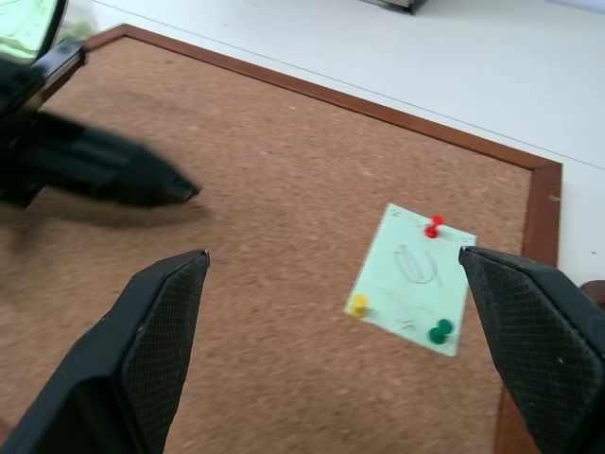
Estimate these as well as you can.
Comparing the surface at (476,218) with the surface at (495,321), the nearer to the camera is the surface at (495,321).
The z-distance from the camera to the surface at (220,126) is 10.1 inches.
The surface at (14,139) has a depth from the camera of 6.5 inches.
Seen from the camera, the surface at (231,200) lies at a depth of 8.3 inches.
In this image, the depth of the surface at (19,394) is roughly 5.4 inches.
